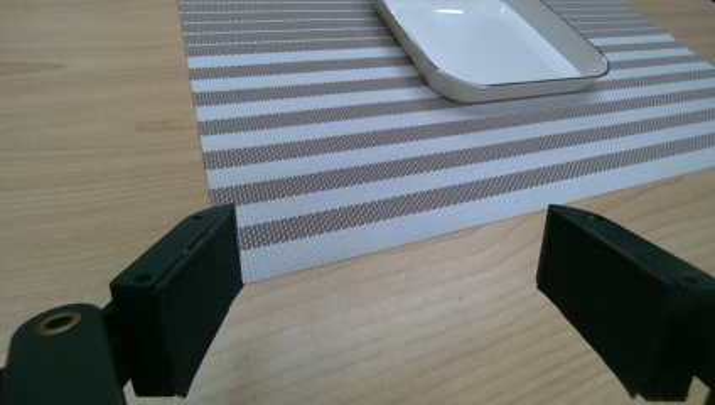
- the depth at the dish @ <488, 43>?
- around 28.8 centimeters
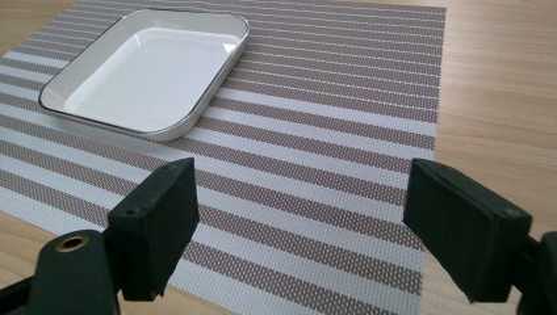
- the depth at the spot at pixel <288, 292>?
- around 14.7 centimeters
